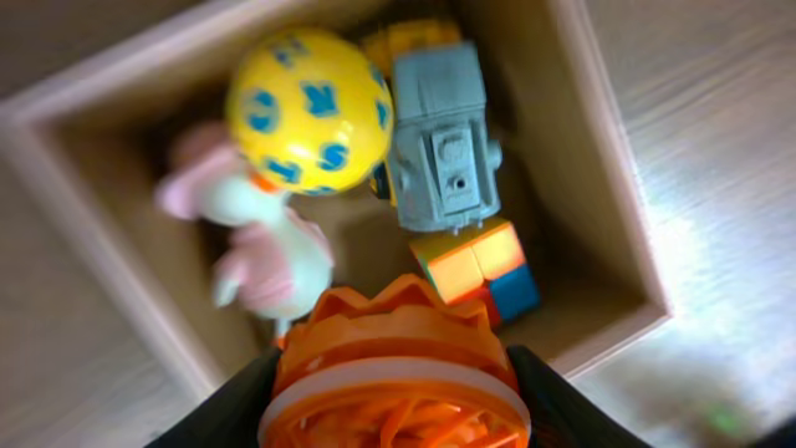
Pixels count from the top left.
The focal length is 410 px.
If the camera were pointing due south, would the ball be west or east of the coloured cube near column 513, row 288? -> east
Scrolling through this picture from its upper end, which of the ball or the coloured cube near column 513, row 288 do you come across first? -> the ball
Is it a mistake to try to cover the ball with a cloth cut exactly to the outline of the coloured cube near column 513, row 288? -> yes
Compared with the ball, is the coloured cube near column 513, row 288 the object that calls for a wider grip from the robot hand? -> no
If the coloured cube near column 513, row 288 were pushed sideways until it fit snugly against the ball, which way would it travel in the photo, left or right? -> left
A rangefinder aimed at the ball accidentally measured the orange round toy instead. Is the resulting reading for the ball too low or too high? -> too low
